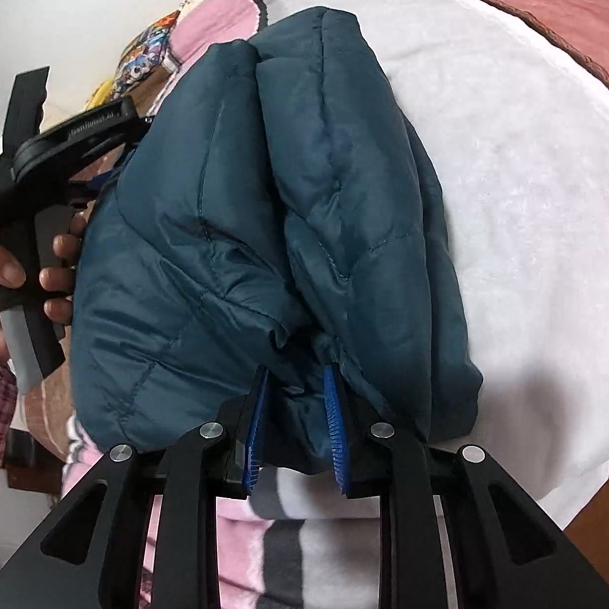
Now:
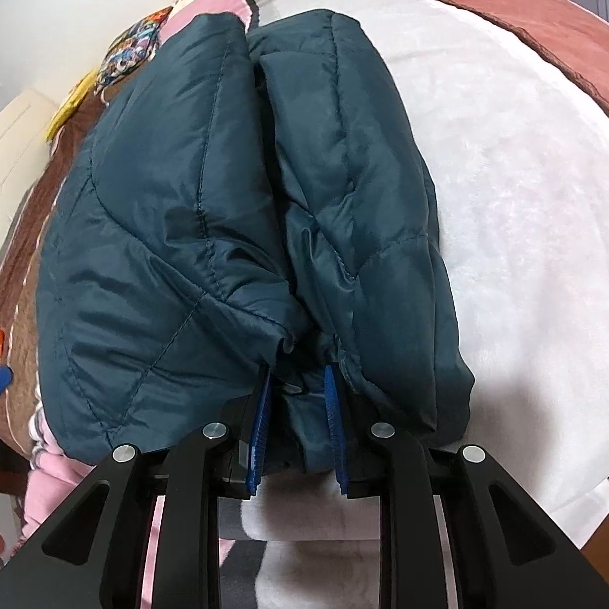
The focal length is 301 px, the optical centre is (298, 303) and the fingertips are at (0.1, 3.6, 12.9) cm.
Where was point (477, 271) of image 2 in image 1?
[487, 272]
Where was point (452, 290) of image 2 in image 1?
[462, 291]
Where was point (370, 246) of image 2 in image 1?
[359, 246]
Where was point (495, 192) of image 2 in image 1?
[506, 190]
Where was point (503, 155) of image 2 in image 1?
[513, 150]
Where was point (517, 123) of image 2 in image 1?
[526, 115]
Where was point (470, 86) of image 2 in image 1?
[478, 79]
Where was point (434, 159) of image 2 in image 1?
[444, 159]
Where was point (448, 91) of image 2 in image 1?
[457, 87]
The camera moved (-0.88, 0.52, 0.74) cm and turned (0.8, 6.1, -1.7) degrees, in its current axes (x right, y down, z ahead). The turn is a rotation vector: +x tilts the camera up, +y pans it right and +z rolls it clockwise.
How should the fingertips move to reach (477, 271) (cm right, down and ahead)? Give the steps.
In image 1: (487, 272)
Lens distortion: too large to triangulate
Estimated depth: about 13.6 cm
Right of the camera: about 9.3 cm
Down from the camera: about -1.6 cm
Offset = (right, down, depth) - fingertips = (9.3, -1.6, 13.6) - (0.1, 3.6, 12.9) = (9.2, -5.2, 0.7) cm
Between the fingers? no
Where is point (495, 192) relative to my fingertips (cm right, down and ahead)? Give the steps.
In image 1: (506, 190)
Lens distortion: too large to triangulate
Estimated depth: about 14.0 cm
Right of the camera: about 11.6 cm
Down from the camera: about -6.5 cm
Offset = (right, down, depth) - fingertips = (11.6, -6.5, 14.0) - (0.1, 3.6, 12.9) = (11.5, -10.1, 1.1) cm
Between the fingers? no
